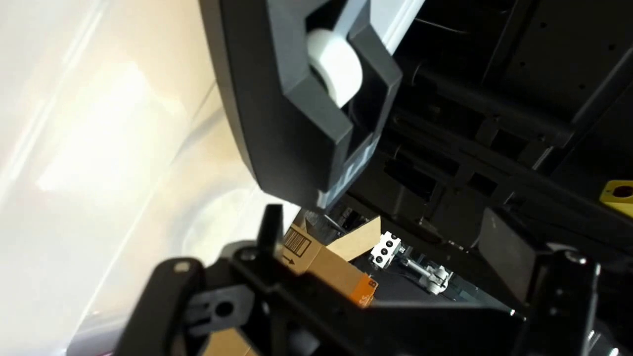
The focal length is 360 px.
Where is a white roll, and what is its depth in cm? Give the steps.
Location: (335, 62)
Edge pixels: (314, 29), (355, 94)
Apparent size = sqrt((355 - 314)^2 + (94 - 29)^2) = 77 px
Actual size ≈ 3.5 cm
Depth = focal length * actual size / apparent size = 360 * 3.5 / 77 = 16.4 cm
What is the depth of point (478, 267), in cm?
120.1
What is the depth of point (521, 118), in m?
0.645
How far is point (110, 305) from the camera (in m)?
0.212
